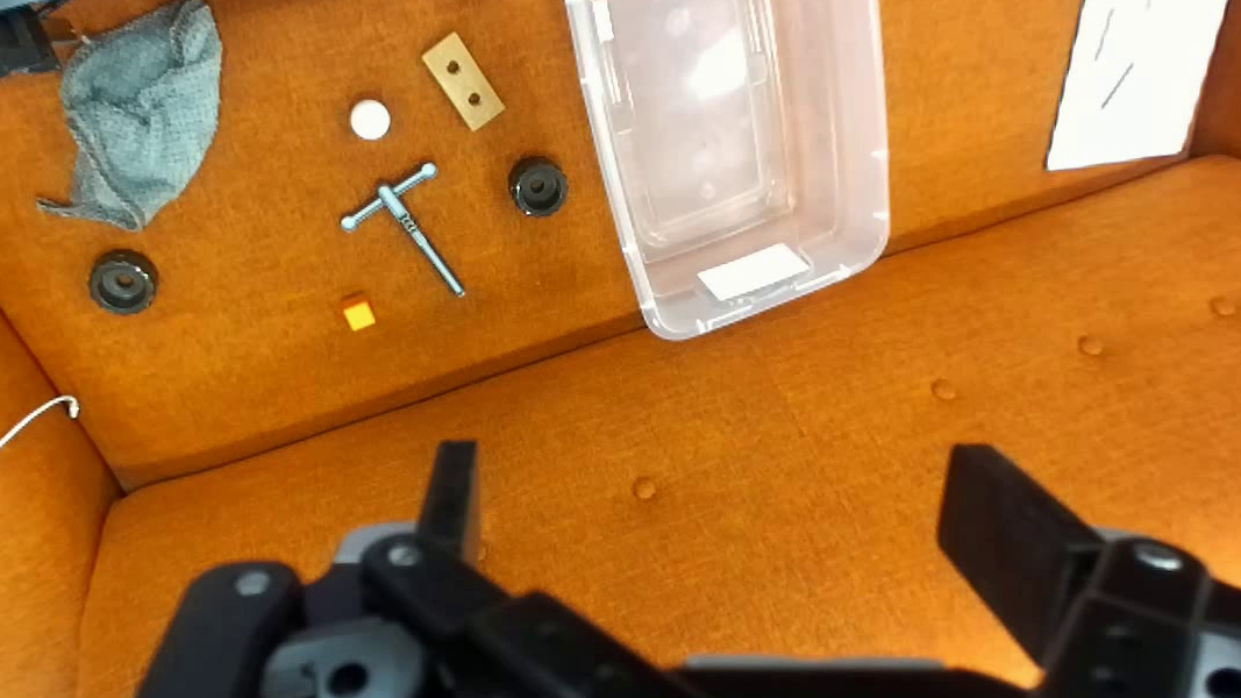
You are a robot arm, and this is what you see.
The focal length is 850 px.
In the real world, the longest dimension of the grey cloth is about 19.9 centimetres.
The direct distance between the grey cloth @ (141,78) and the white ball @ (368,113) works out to 19.4 centimetres.
